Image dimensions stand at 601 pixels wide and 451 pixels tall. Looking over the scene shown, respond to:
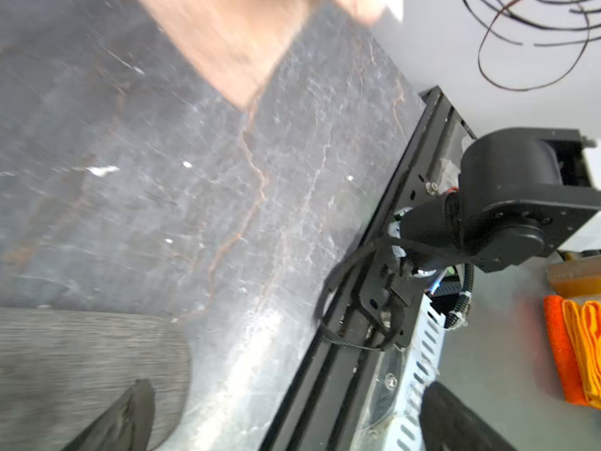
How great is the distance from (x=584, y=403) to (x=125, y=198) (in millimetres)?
586

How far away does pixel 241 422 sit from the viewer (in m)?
0.190

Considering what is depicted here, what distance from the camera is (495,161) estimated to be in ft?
0.693

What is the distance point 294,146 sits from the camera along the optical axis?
11.35 inches

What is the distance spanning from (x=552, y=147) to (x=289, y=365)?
0.239m

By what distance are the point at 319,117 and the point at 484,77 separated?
1.063ft

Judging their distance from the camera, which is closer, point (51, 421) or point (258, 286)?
point (51, 421)

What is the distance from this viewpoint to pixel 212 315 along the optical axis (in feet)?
0.655

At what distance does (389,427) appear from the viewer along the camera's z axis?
24.7 cm

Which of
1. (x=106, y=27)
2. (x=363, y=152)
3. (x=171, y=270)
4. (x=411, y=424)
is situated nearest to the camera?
(x=171, y=270)

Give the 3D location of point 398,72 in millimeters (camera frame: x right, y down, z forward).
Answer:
(148, -217, 452)

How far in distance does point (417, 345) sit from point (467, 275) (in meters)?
0.119

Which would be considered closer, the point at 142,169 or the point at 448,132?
the point at 142,169

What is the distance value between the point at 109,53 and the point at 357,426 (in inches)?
12.83

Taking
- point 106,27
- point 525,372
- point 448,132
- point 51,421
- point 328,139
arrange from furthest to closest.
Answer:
point 448,132 → point 525,372 → point 328,139 → point 106,27 → point 51,421

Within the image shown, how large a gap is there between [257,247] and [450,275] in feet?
0.836

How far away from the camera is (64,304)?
158mm

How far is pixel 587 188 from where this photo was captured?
195mm

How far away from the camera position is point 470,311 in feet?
1.174

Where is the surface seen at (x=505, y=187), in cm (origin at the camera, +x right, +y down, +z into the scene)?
(13.4, -2.3, 19.9)

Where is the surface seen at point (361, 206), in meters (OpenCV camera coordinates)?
(0.064, -0.018, 0.316)

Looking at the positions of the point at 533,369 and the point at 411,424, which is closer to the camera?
the point at 411,424

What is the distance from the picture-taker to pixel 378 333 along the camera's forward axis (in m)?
0.270
